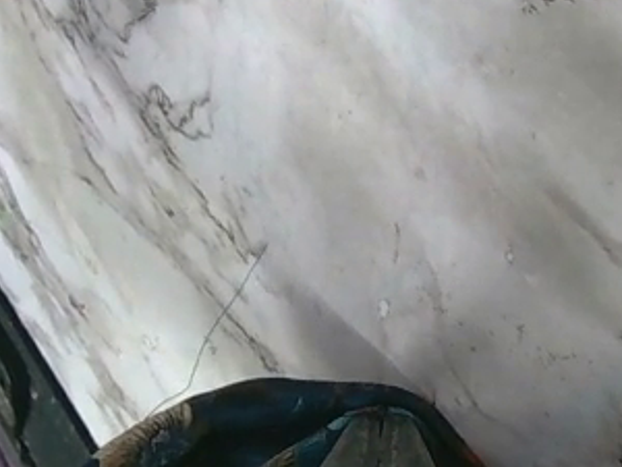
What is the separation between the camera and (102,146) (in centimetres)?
23.0

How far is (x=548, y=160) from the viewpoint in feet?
0.344

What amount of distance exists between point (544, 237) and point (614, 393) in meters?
0.024

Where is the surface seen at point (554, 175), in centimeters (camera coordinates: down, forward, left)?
(-0.8, 10.4, -3.2)

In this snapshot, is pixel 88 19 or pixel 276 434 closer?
pixel 276 434

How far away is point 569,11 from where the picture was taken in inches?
3.78

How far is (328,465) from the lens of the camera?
0.373 ft

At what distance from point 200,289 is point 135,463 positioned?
7.7cm

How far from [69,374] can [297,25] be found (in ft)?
0.793

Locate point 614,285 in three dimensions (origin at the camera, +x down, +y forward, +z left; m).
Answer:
(0.007, 0.101, -0.039)

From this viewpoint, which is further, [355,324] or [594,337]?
[355,324]

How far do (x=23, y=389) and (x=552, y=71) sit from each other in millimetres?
371

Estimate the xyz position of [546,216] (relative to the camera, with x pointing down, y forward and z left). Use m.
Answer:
(-0.002, 0.108, -0.032)

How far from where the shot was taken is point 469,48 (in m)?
0.111

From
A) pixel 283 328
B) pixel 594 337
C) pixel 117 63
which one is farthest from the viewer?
pixel 117 63

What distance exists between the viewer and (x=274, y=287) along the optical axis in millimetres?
177

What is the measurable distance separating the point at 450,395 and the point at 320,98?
0.055 metres

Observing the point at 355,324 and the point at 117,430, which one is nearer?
the point at 355,324

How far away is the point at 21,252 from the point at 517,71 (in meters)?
0.270

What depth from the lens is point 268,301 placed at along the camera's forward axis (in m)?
0.181

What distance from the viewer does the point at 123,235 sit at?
239 mm

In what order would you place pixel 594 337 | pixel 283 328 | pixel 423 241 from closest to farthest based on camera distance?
pixel 594 337 → pixel 423 241 → pixel 283 328

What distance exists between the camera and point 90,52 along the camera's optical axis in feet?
0.707
